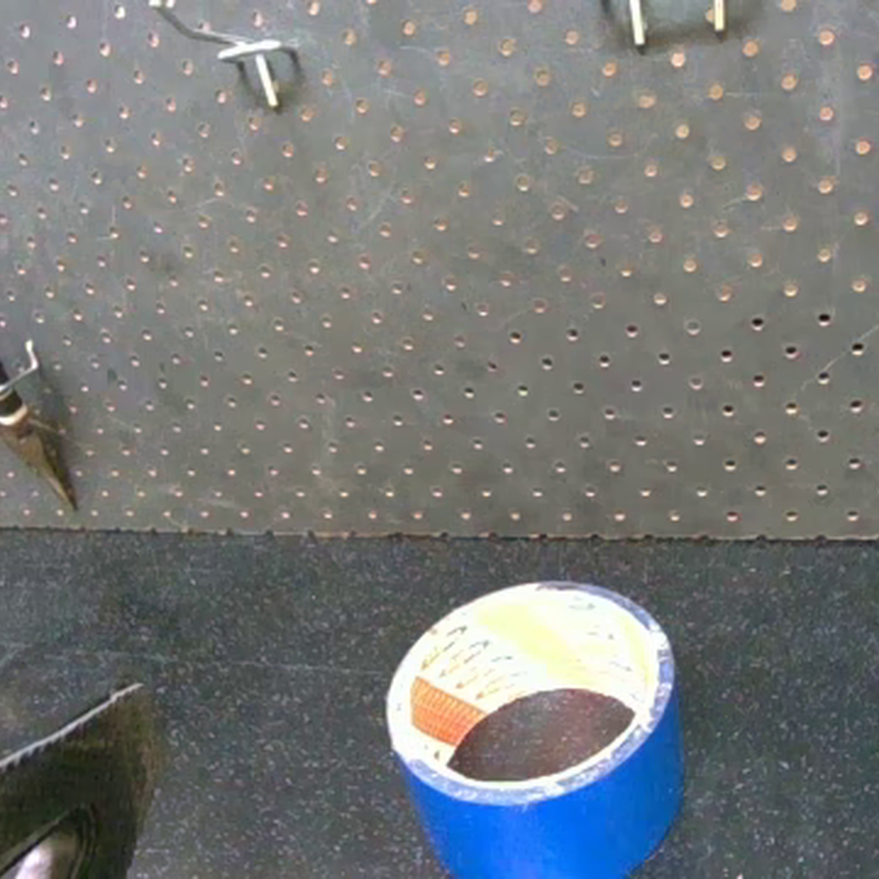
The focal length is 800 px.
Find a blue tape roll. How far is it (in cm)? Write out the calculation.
Location: (579, 821)
Endpoints: (394, 732), (680, 728)
Size in the image = √((680 − 394)² + (732 − 728)²) = 286 px
True size ≈ 8.7 cm
Depth = focal length × true size ÷ size in the image = 800 × 8.7 ÷ 286 = 24.3 cm
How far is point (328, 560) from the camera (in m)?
0.413
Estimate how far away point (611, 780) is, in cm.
22.1
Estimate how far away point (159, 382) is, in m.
0.417
